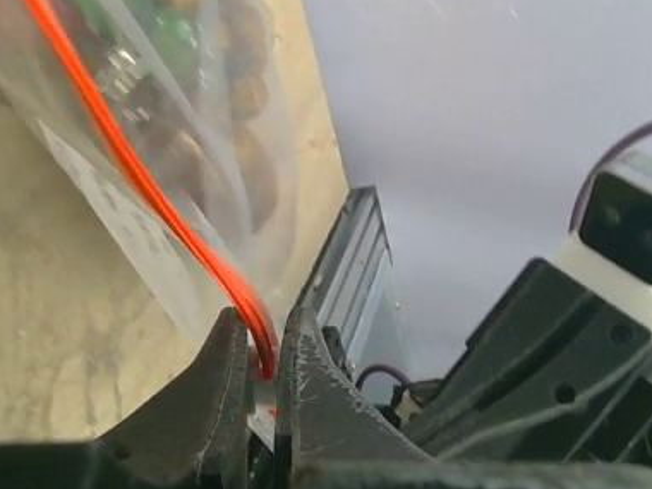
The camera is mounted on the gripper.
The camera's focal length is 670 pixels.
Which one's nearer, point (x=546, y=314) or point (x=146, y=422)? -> point (x=146, y=422)
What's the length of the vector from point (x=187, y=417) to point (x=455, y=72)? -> 22.7 inches
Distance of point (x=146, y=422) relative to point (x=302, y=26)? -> 20.5 inches
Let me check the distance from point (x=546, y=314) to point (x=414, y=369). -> 23.6 inches
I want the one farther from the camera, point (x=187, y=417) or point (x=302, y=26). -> point (x=302, y=26)
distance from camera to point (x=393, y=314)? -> 30.5 inches
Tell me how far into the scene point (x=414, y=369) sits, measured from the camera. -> 33.3 inches
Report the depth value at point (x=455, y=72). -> 24.3 inches
